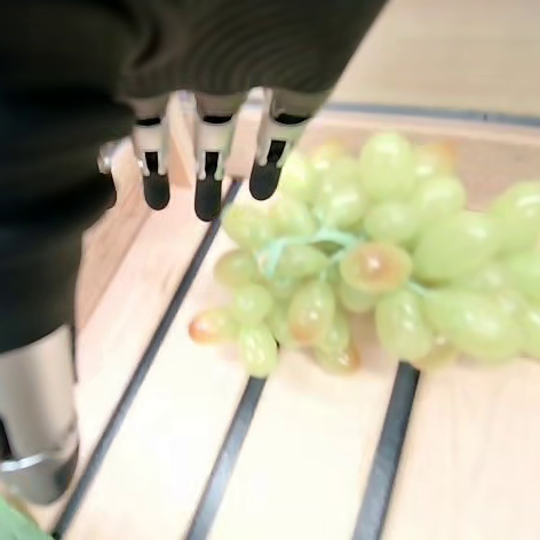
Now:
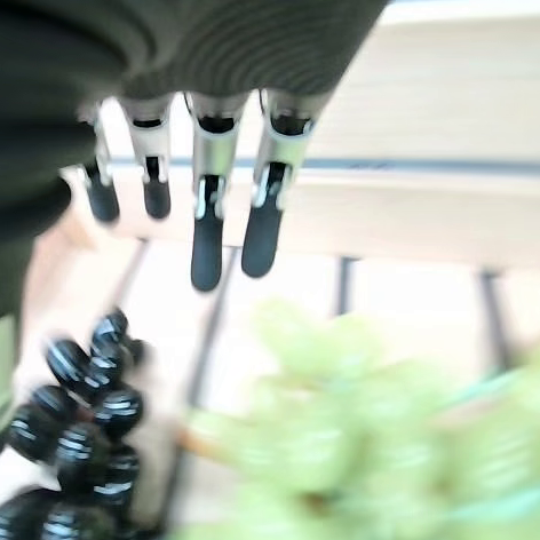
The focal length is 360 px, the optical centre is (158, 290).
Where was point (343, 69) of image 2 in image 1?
on the gripper
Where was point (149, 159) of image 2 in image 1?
on the gripper
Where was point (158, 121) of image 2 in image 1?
on the gripper
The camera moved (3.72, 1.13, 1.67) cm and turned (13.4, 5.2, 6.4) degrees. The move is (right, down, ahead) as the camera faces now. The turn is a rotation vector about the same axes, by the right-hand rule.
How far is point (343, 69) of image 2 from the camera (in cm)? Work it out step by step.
Match in image 1: it moves with the camera, so can't triangulate
Estimated depth ≈ 7.6 cm
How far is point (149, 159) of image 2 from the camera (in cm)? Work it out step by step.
Match in image 1: it moves with the camera, so can't triangulate
Estimated depth ≈ 14.5 cm
